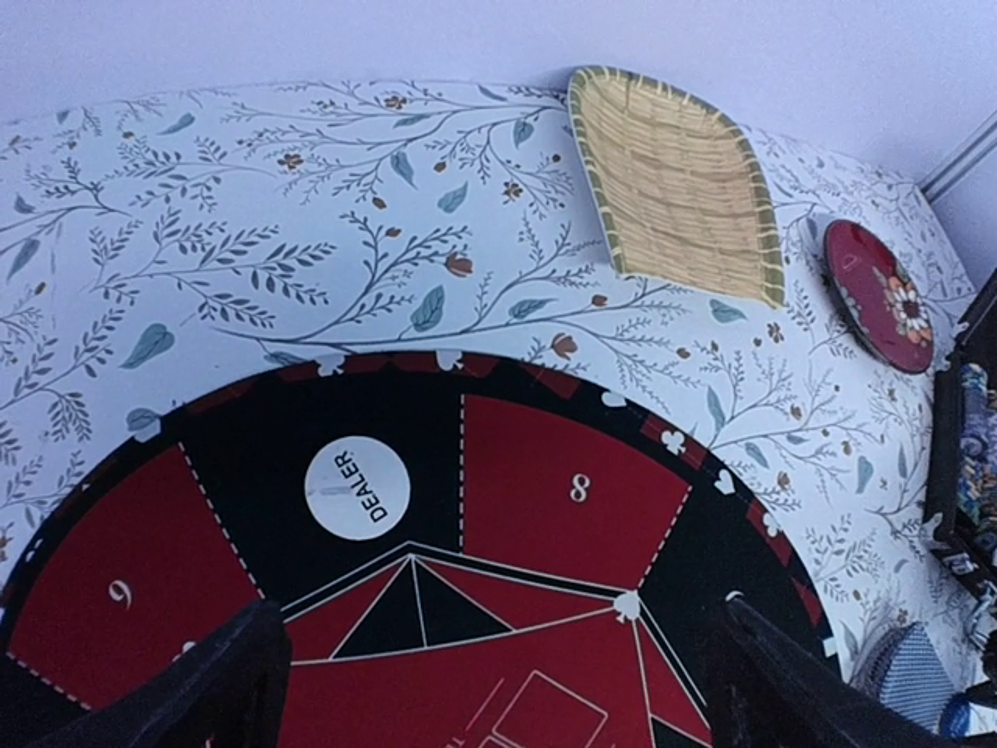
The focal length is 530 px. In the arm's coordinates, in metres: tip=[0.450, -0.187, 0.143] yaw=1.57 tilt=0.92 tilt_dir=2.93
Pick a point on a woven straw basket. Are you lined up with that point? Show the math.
Woven straw basket: pixel (676, 178)
Spot straight below the gripper: (413, 618)
Error right in the picture ~ 0.179 m
Error up in the picture ~ 0.297 m
Picture right, in the arm's axes = (cos(yaw), sin(yaw)) = (cos(1.57), sin(1.57)) = (0.001, 1.000)
Picture up, in the arm's axes = (-sin(yaw), cos(yaw)) = (-1.000, 0.001)
Move = error right * picture right + error up * picture up = 0.179 * (0.001, 1.000) + 0.297 * (-1.000, 0.001) = (-0.297, 0.179) m
Target = tip + move = (0.450, -0.187) + (-0.297, 0.179) = (0.153, -0.008) m
Length of the move = sqrt((-0.297)**2 + 0.179**2) = 0.347 m
Lined up (within 0.02 m)? 0.347 >= 0.02, so no
